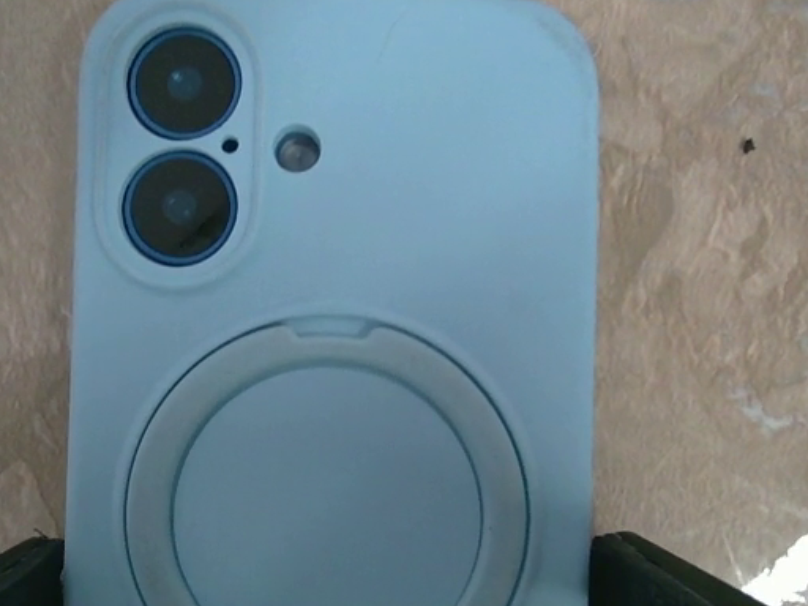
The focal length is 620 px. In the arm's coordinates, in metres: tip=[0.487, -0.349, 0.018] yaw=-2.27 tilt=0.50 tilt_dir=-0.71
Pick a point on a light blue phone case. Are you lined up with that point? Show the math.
Light blue phone case: at (335, 254)
Where the gripper would land: (329, 568)
Offset right in the image ~ 0.001 m
Offset up in the image ~ 0.047 m
Image right, in the arm's axes = (cos(yaw), sin(yaw)) = (cos(-2.27), sin(-2.27)) = (-0.644, -0.765)
Image up, in the arm's axes = (-sin(yaw), cos(yaw)) = (0.765, -0.644)
Move = offset right * image right + offset up * image up = 0.001 * (-0.644, -0.765) + 0.047 * (0.765, -0.644) = (0.035, -0.031) m
New position = tip + move = (0.487, -0.349) + (0.035, -0.031) = (0.522, -0.380) m
Distance to move = sqrt(0.035**2 + (-0.031)**2) = 0.047 m
Lined up (within 0.02 m)? 0.047 >= 0.02, so no
